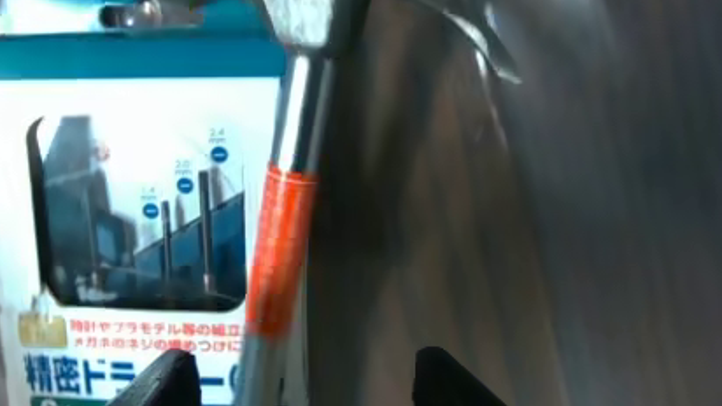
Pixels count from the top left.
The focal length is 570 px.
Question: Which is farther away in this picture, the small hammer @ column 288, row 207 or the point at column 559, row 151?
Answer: The point at column 559, row 151 is the farther one.

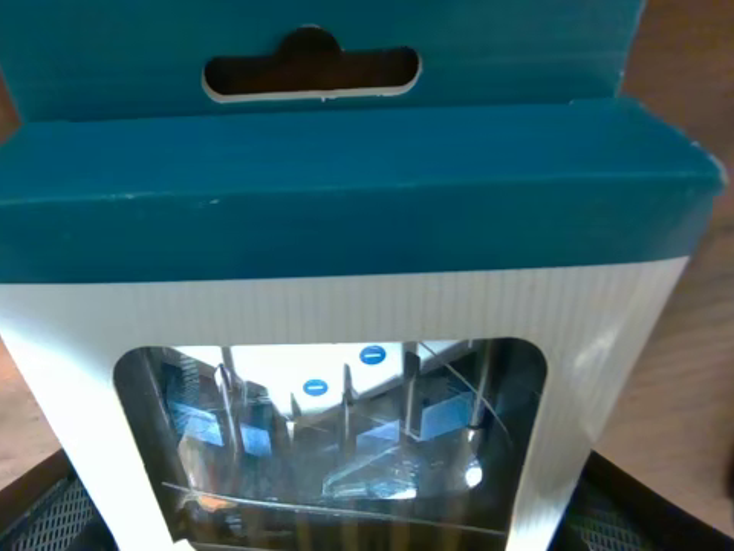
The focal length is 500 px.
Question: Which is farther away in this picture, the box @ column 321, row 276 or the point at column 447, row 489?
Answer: The point at column 447, row 489 is the farther one.

